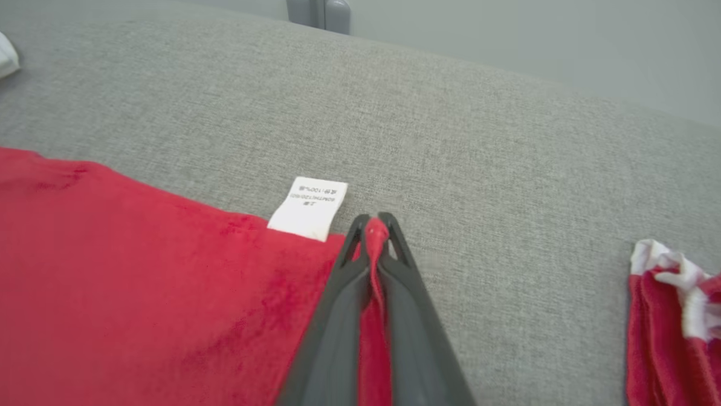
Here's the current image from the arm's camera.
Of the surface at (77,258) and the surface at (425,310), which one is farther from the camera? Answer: The surface at (77,258)
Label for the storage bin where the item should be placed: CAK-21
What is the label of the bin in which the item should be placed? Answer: Bin CAK-21
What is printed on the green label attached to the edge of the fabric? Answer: The label is white rather than green, and it bears small dark printed characters.
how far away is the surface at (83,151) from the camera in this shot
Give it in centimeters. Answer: Approximately 14.8 centimeters
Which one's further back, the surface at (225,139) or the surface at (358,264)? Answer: The surface at (225,139)
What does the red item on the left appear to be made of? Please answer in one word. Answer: Fabric
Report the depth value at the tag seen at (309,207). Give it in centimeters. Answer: Approximately 14.0 centimeters
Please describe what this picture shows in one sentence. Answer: A dark gripper holds a pinch of red fabric bearing a white label, above a grey textured surface with another red and white item at the right edge.
